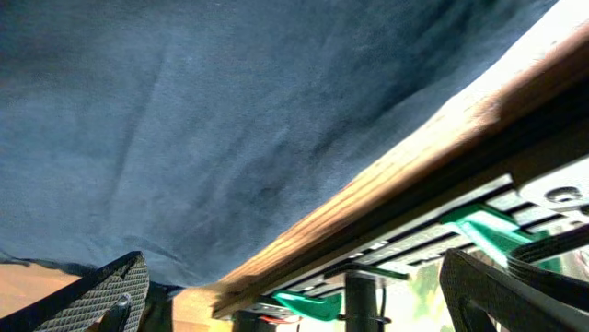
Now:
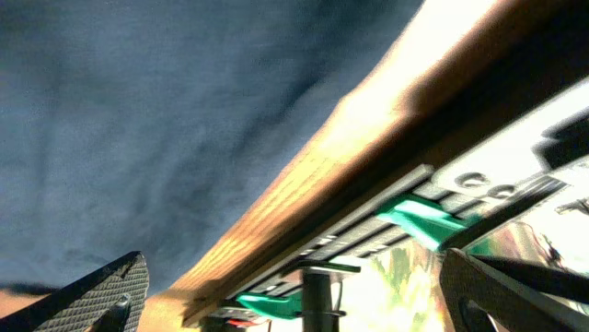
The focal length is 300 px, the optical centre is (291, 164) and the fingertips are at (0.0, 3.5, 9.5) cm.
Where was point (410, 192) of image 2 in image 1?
[483, 202]
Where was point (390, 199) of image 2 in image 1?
[457, 208]
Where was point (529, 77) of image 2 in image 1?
out of view
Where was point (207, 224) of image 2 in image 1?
[270, 222]
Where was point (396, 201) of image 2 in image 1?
[467, 211]
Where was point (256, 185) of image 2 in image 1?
[332, 187]
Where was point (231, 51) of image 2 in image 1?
[330, 53]
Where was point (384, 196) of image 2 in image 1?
[451, 205]
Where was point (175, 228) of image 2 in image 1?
[234, 223]
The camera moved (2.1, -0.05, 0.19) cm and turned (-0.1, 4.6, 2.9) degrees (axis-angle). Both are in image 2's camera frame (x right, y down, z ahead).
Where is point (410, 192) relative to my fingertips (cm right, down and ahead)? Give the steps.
Match in image 1: (483, 202)
Lens distortion: small
Corrected for the turn = (483, 202) rotated by (0.1, -4.6, -2.9) degrees = (452, 191)
Shift in x = 452 - 410 = 42 px
Pixels from centre = 452 - 291 = 161 px
Depth = (focal length * move right - pixels from centre * move ahead) / shift = (300 * 2.1 - 161 * 0.19) / 42 = (630 - 30.59) / 42 = 599.41 / 42 = 14.3 cm
Right of the camera = (x - centre x) * depth / focal length = (410 - 291) * 14.3 / 300 = 5.7 cm
Down from the camera = (y - centre y) * depth / focal length = (192 - 164) * 14.3 / 300 = 1.3 cm
From the fingertips = (right, down, depth) - fingertips = (5.7, 1.3, 14.3) - (0.0, 3.5, 9.5) = (5.7, -2.2, 4.8) cm
Between the fingers? no
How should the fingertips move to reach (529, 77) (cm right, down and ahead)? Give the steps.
Match in image 1: out of view, so can't triangulate
Depth: about 9.0 cm
Right of the camera = (x - centre x) * depth / focal length = (529 - 291) * 9.0 / 300 = 7.1 cm
Down from the camera = (y - centre y) * depth / focal length = (77 - 164) * 9.0 / 300 = -2.6 cm
From the fingertips = (right, down, depth) - fingertips = (7.1, -2.6, 9.0) - (0.0, 3.5, 9.5) = (7.1, -6.1, -0.5) cm
Between the fingers? no
